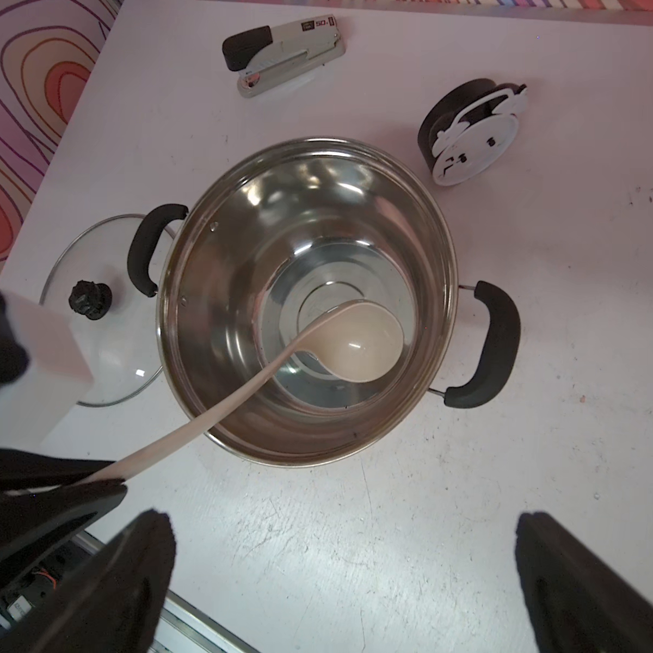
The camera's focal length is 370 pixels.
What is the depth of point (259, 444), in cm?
29.8
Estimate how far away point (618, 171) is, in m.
0.37
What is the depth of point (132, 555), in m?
0.08
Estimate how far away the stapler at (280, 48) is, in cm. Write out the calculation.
Actual span ≈ 14.2 cm
Edges: (232, 70), (336, 23)
Span in pixels = √((336 - 232)² + (70 - 23)²) = 114 px
Distance = focal length · actual span / span in pixels = 370 · 14.2 / 114 = 46.1 cm
